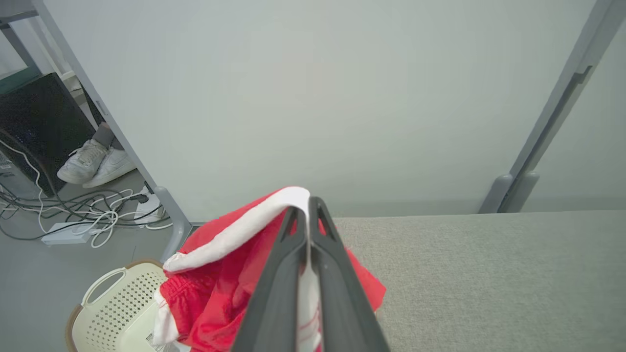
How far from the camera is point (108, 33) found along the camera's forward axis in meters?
0.422

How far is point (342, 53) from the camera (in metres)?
0.433

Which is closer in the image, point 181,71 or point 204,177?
point 181,71

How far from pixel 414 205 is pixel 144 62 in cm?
71.2

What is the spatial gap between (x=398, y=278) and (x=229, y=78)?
44.9cm

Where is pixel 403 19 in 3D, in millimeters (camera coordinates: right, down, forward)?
(150, -249, 391)

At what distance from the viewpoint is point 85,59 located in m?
0.457

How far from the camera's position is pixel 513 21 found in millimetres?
383

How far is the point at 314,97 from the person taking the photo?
48.9 cm

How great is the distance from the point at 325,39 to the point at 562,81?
0.465 m

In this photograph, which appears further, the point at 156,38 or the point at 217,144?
the point at 217,144

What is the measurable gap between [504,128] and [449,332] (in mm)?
457

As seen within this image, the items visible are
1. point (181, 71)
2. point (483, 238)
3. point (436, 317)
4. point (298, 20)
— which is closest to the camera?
point (436, 317)

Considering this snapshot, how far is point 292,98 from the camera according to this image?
493mm

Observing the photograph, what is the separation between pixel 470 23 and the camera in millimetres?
390

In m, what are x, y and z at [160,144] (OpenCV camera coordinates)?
(-0.378, -0.063, 0.594)

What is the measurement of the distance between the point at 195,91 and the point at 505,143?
2.232 ft

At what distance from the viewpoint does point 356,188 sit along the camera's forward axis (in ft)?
2.104

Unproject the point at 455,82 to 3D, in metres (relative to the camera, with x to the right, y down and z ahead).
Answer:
(0.272, -0.167, 0.455)

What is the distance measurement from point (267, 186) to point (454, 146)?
467 millimetres

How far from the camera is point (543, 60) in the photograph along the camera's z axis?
41.8cm

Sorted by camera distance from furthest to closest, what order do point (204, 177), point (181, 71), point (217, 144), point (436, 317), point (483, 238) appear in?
point (204, 177) → point (217, 144) → point (181, 71) → point (483, 238) → point (436, 317)
